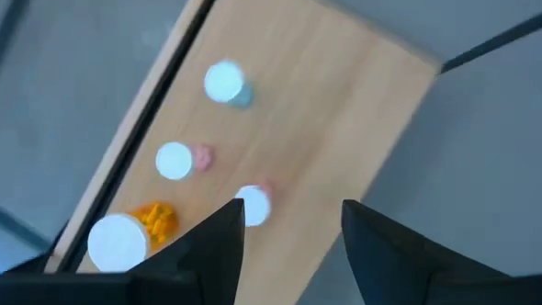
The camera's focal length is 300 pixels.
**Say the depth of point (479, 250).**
Depth: 29.1 cm.

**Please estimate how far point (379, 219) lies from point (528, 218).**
Looks like 29.7 cm.

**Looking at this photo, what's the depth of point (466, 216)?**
It's about 29.0 cm away.

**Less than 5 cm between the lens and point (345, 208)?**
No.

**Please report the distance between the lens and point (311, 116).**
Somewhere near 25.6 cm.

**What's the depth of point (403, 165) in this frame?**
It's 29.3 cm away.

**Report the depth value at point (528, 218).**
28.6 cm or so.

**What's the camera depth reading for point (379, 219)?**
Approximately 8.7 cm.

